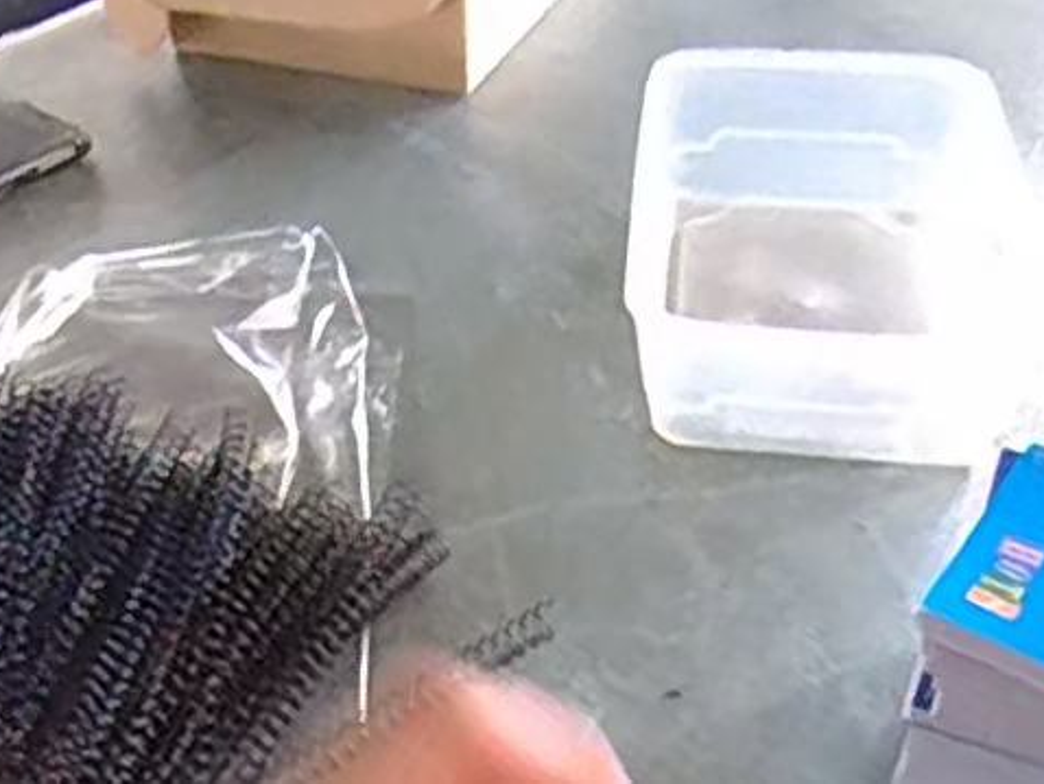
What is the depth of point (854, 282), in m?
0.59
